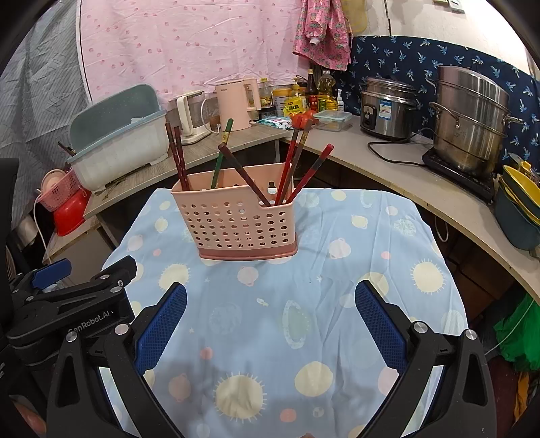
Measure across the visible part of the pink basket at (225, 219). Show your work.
Physical size ≈ 16.1 cm
Edges: (228, 169), (239, 260)
Apparent size = √((239 - 228)² + (260 - 169)²) = 92 px
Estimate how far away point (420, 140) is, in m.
0.754
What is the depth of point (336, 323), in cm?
25.7
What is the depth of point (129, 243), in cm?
42.5
